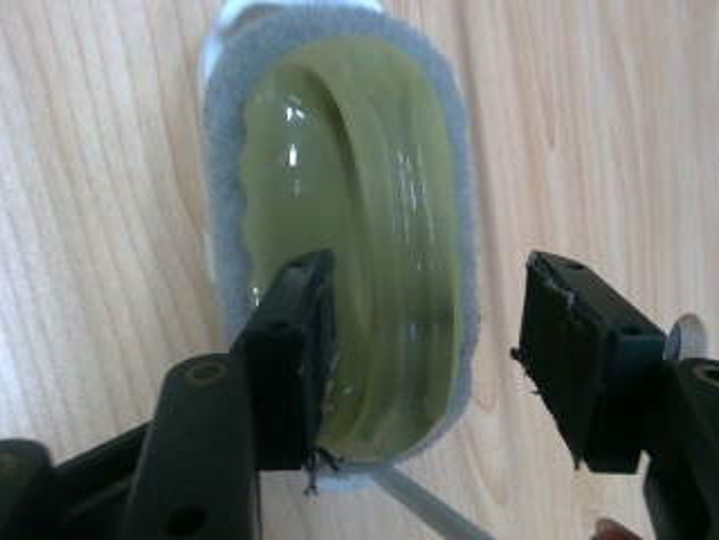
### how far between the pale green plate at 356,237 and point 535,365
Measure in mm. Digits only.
47

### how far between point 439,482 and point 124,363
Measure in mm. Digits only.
140

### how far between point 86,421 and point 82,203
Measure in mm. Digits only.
66

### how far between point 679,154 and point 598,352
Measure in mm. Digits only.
273

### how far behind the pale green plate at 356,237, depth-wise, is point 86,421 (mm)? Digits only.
40

